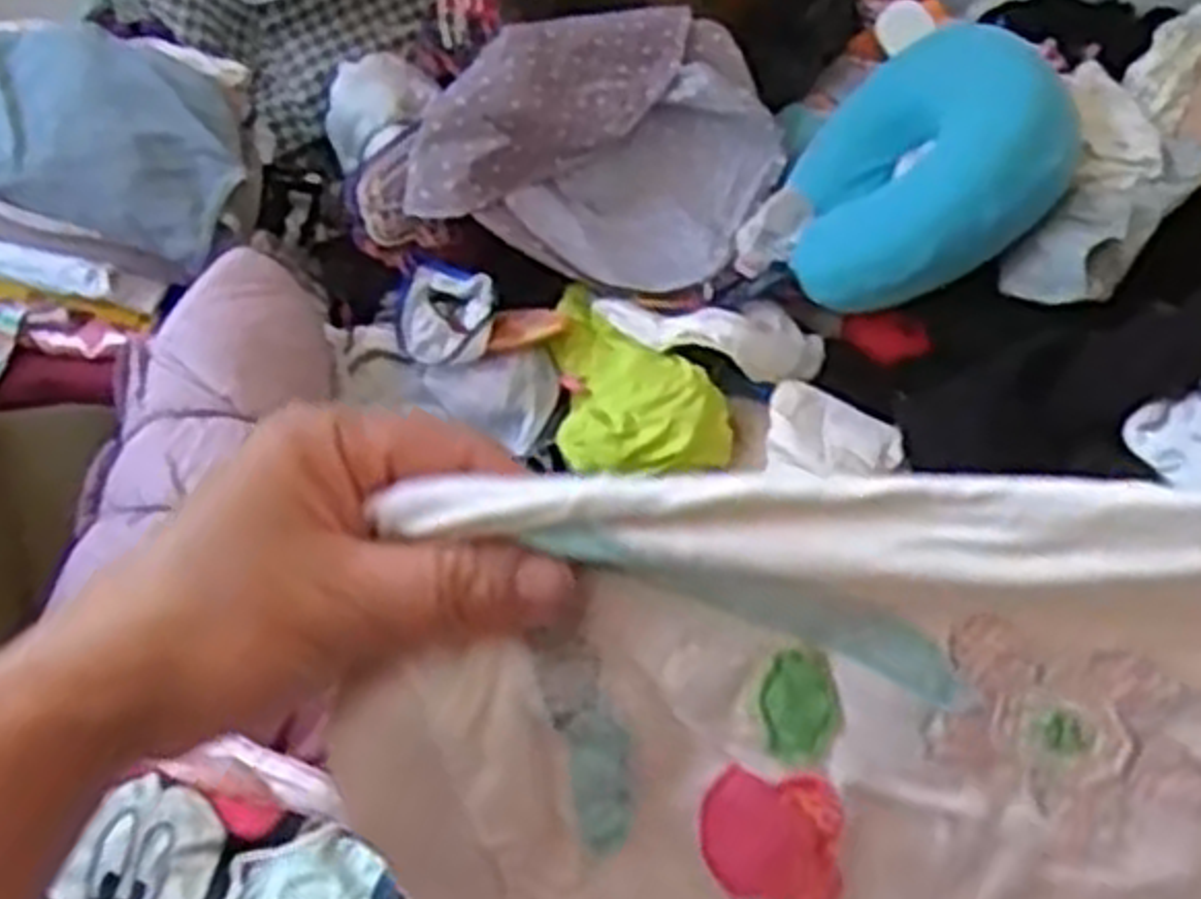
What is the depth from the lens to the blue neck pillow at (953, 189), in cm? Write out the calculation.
Edge pixels: (787, 266), (1067, 90)
Actual span parallel to the image plane ≈ 29.9 cm
Apparent span = √((1067 - 787)² + (266 - 90)²) = 331 px
Focal length ≈ 1400 px
Depth = focal length · actual span / apparent span = 1400 · 29.9 / 331 = 126.5 cm
